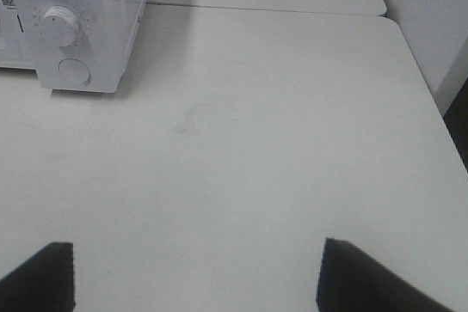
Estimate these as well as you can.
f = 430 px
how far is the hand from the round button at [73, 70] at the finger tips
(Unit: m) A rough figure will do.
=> 0.43 metres
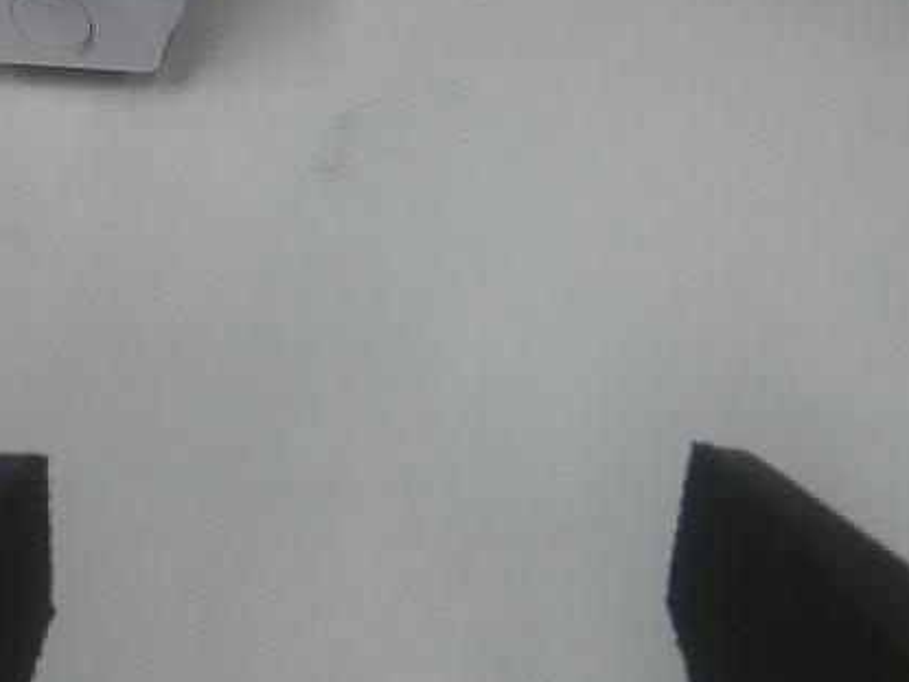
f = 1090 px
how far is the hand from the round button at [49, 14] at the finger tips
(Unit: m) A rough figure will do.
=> 0.43 metres
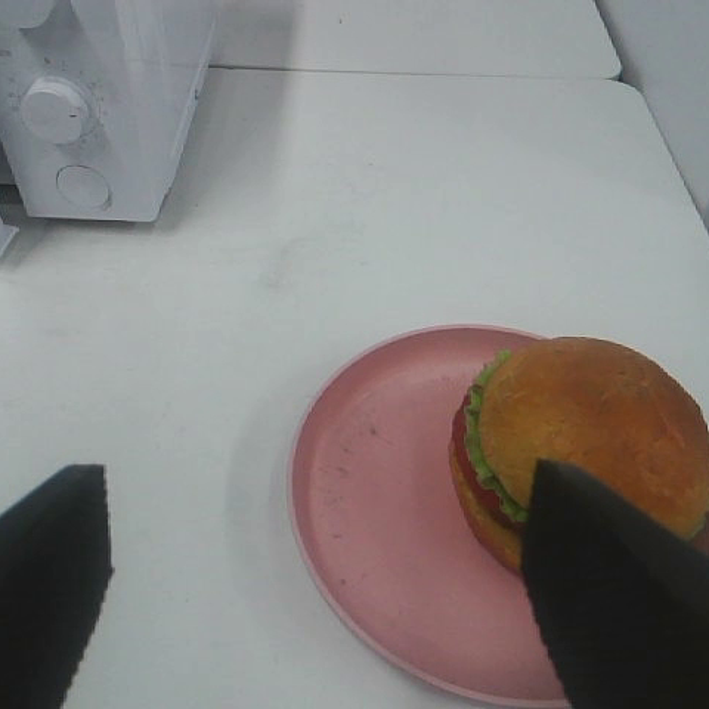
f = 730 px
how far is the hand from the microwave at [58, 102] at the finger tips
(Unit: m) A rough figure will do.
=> 0.39 metres
